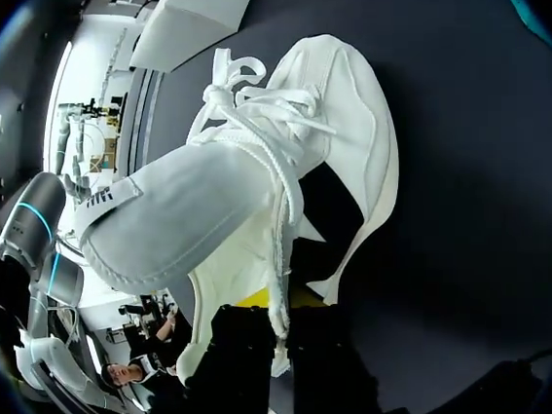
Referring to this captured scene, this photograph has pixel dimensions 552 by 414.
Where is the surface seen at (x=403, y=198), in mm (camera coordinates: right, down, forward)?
(96, -7, 132)

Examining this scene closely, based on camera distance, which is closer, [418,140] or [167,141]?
[418,140]

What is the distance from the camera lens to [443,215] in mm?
111

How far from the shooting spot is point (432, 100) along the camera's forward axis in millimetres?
105

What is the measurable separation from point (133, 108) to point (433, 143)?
1.593 m

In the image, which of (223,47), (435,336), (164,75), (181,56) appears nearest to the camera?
(435,336)

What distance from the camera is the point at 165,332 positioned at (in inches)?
48.46

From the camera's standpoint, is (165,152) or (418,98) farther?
(165,152)

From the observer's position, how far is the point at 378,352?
14.4 centimetres

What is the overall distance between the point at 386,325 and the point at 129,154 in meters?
1.435

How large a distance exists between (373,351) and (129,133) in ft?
5.164

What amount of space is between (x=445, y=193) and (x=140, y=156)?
1033mm

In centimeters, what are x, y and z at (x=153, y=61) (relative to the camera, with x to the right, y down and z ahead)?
(-32.5, -38.2, 36.3)

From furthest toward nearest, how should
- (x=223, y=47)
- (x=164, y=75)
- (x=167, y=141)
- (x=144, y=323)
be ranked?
(x=144, y=323), (x=164, y=75), (x=167, y=141), (x=223, y=47)

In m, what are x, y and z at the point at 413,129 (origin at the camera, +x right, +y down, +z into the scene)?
(0.103, -0.059, 0.121)

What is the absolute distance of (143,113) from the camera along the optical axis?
0.788 m

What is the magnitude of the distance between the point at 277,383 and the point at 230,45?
0.573m

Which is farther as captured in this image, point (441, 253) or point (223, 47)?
point (223, 47)

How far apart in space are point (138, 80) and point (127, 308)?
11.539 feet

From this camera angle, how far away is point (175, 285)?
0.500 m

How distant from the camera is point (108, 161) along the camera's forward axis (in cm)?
289.7

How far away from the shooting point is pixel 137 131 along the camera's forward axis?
2.805 feet

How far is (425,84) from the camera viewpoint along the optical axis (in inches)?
4.15
